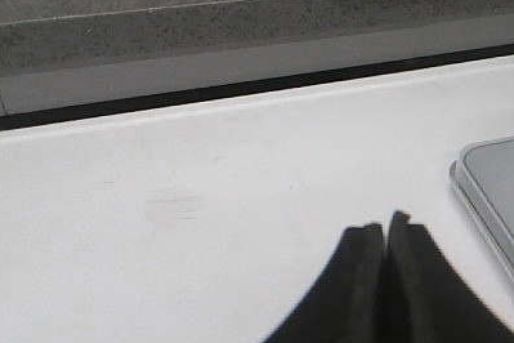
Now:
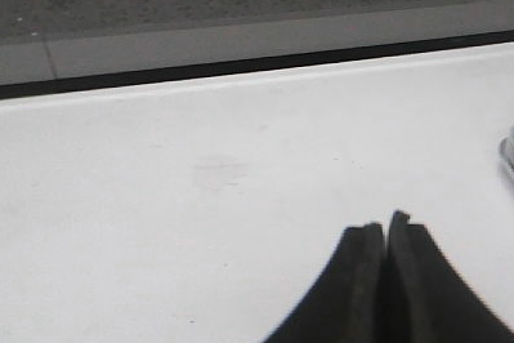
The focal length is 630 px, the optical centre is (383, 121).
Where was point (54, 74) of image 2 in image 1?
[2, 110]
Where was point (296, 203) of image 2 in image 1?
[252, 232]
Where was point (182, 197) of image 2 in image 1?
[137, 231]
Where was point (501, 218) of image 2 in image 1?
[452, 240]
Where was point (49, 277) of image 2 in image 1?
[3, 318]
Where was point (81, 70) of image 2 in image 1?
[34, 103]
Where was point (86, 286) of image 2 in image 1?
[41, 326]
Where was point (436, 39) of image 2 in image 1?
[390, 62]
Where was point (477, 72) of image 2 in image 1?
[430, 94]
